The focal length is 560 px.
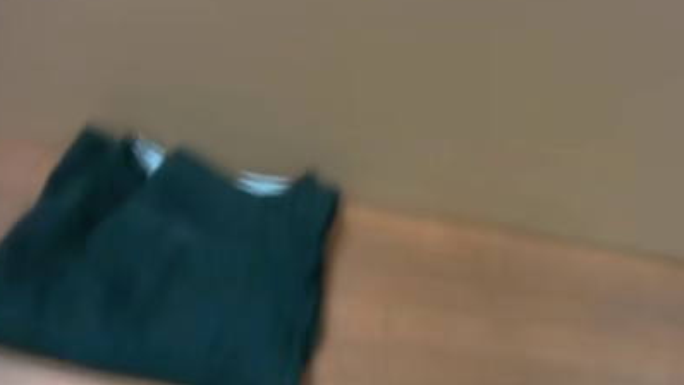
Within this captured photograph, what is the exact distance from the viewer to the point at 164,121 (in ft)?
2.040

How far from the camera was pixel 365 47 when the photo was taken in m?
0.535

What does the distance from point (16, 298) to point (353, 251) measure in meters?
0.306

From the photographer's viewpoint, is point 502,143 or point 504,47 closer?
point 504,47

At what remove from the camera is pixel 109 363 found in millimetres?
460

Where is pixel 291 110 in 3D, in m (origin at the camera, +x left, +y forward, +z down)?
(0.050, 0.594, -0.083)

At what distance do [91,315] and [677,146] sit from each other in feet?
1.936

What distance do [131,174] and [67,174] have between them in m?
0.058

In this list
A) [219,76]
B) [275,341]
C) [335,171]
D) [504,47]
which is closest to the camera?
[275,341]

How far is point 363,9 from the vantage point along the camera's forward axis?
510 mm

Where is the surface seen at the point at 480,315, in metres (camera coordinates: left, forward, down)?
(-0.147, 0.572, 0.130)

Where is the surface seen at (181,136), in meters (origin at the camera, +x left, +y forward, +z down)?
(0.170, 0.634, -0.059)

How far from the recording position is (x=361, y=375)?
1.647ft

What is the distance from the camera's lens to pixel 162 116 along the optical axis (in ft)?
2.030

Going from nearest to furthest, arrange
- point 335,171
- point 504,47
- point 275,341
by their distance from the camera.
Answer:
point 275,341 < point 504,47 < point 335,171

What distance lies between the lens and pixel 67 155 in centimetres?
60.6

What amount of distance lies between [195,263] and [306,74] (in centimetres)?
20.9

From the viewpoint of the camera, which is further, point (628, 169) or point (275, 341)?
point (628, 169)

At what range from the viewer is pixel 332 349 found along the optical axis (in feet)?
1.703

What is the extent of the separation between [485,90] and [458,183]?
12.5 cm

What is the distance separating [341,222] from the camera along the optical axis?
25.45 inches

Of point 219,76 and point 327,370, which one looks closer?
point 327,370

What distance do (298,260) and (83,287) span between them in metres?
0.181
